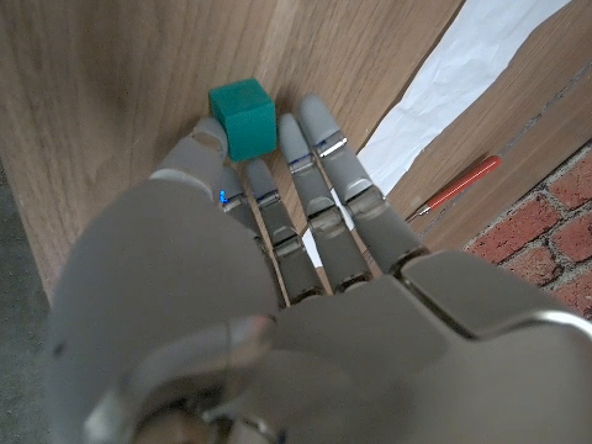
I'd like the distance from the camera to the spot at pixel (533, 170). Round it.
The spot at pixel (533, 170) lies at roughly 49 centimeters from the camera.
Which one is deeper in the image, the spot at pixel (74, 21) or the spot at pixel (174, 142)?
Checking the spot at pixel (174, 142) against the spot at pixel (74, 21), the farther from the camera turns out to be the spot at pixel (174, 142).
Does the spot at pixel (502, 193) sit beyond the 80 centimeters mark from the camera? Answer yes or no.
No
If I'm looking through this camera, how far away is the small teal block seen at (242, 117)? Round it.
The range from the camera to the small teal block seen at (242, 117) is 12 centimeters.
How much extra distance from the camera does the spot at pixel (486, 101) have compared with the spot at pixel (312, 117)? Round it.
Along the optical axis, the spot at pixel (486, 101) is offset behind the spot at pixel (312, 117) by 14 centimeters.
